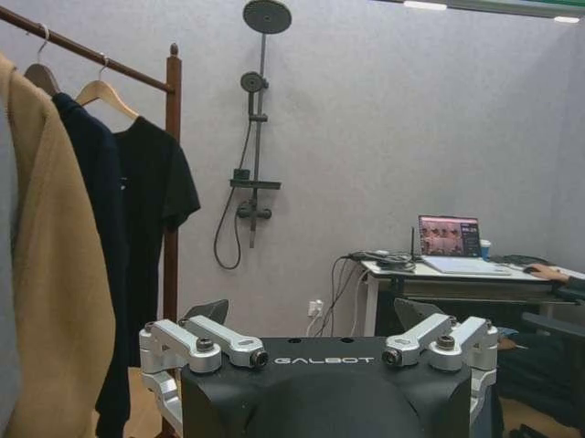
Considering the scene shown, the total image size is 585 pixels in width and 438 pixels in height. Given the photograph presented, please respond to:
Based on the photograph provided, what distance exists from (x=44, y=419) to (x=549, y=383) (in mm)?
1428

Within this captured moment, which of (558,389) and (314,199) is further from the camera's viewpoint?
(314,199)

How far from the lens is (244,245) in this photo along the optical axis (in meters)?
2.077

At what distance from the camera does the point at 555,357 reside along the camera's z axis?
123.3 centimetres

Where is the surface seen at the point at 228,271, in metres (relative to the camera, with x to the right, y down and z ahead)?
(-0.373, 0.280, 2.086)

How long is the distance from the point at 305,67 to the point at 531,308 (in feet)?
5.691

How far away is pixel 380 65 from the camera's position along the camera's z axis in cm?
203.6

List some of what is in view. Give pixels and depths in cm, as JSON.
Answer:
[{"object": "garment", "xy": [87, 237], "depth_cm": 58.9}, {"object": "clothes rack", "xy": [172, 265], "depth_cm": 125.7}, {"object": "tan coat", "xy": [55, 274], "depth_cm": 56.3}, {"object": "black T-shirt", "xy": [151, 201], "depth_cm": 86.6}]

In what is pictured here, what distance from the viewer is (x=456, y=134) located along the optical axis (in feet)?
6.901

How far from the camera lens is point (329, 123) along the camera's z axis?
204.8cm

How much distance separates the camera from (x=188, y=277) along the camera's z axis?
2.072 m

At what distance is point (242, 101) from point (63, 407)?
1.743 metres

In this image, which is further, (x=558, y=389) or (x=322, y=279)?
(x=322, y=279)

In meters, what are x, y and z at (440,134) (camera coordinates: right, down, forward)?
(0.858, -0.519, 2.096)

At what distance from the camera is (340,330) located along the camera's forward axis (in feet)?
6.991

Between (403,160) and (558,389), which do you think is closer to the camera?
(558,389)

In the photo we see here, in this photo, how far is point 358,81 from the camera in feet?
6.683

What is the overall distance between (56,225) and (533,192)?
2.443 meters
